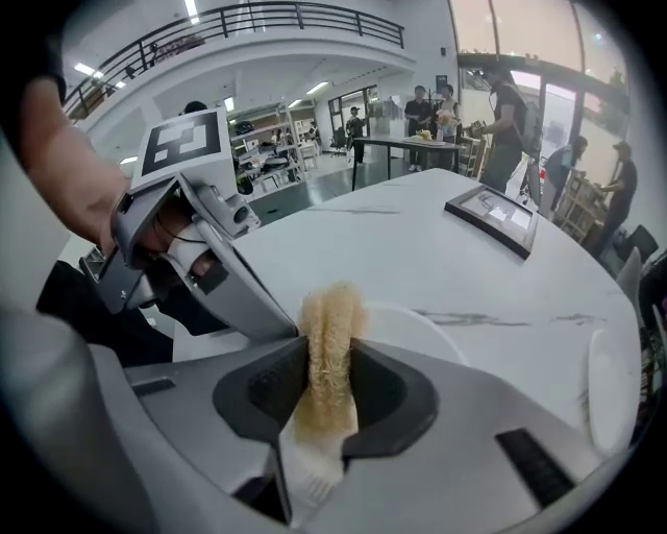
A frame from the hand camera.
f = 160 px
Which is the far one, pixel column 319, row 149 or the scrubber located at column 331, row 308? Pixel column 319, row 149, I'd say.
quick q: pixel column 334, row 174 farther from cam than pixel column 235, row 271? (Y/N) Y
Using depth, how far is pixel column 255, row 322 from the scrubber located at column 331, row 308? Just about 52 mm.
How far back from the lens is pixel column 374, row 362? Maybe 75 mm.
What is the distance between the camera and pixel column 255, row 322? I'd estimate 93 mm.
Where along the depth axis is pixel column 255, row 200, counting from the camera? Approximately 2865 mm.
